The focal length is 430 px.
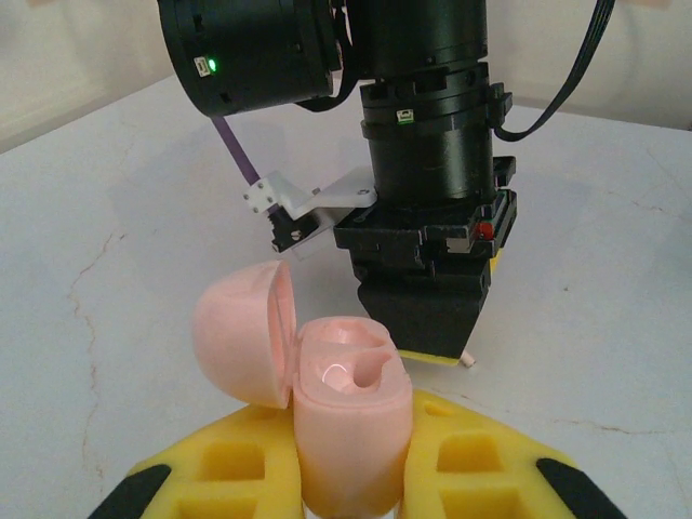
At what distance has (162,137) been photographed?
475 mm

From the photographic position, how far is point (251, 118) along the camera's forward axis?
20.19 inches

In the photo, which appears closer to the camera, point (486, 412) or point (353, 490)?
point (353, 490)

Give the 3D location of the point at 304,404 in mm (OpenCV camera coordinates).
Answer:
(-7, 23, 66)

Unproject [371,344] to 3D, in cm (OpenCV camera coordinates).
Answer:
(0.5, 1.8, 8.7)

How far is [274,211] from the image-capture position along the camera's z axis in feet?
0.785

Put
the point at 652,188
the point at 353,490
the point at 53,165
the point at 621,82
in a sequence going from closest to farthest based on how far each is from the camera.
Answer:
the point at 353,490
the point at 652,188
the point at 53,165
the point at 621,82

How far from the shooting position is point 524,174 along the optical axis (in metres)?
0.413

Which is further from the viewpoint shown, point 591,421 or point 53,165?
point 53,165

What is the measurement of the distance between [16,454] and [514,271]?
1.036ft

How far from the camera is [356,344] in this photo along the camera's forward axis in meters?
0.087

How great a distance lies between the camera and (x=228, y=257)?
0.321m

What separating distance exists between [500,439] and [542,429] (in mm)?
181

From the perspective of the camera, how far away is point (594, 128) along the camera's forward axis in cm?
49.2

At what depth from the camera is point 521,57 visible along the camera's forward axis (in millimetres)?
564

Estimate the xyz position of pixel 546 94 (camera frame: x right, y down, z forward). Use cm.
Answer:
(27.4, -22.5, 57.8)

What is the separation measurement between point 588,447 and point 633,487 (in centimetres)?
2.3

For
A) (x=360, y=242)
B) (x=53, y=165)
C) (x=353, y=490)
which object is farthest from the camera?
(x=53, y=165)

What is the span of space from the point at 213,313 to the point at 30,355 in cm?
25.7

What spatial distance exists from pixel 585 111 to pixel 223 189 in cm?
49.4

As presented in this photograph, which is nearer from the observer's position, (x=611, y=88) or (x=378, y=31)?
(x=378, y=31)

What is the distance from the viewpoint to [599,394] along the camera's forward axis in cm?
23.5

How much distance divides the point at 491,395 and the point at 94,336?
0.242 metres
